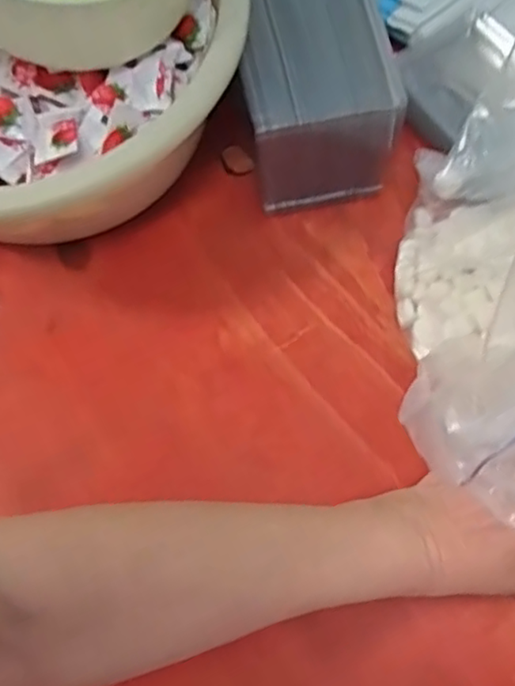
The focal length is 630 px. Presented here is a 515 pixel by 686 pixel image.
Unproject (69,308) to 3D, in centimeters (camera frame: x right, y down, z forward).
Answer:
(-12.6, -2.0, 44.2)

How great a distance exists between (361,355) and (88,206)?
7.39 inches

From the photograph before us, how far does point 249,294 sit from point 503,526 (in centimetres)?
22.6

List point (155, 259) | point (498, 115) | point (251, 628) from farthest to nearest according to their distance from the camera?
1. point (155, 259)
2. point (498, 115)
3. point (251, 628)

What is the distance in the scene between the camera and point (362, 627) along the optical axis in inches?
13.08

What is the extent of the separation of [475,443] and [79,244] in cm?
31.0

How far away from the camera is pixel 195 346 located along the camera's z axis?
0.421 m

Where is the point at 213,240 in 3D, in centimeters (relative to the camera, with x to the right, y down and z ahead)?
(-3.0, -6.8, 45.7)

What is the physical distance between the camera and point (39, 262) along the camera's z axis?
0.458m

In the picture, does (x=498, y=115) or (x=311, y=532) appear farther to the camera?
(x=498, y=115)

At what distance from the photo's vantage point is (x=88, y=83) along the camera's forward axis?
427 mm

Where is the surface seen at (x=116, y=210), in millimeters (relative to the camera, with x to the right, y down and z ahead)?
(-88, -81, 423)

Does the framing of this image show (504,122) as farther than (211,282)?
No

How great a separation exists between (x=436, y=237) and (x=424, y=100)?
0.117 metres

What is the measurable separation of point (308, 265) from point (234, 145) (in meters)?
0.108

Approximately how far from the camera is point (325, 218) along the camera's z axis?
45.5 centimetres

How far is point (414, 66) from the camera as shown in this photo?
466 mm

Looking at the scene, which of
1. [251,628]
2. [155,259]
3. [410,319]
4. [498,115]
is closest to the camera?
[251,628]

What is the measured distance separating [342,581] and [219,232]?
0.852 feet

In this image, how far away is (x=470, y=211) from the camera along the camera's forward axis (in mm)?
391

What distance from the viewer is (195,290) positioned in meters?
0.440

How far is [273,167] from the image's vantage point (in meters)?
0.435

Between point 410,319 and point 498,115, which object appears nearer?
point 498,115
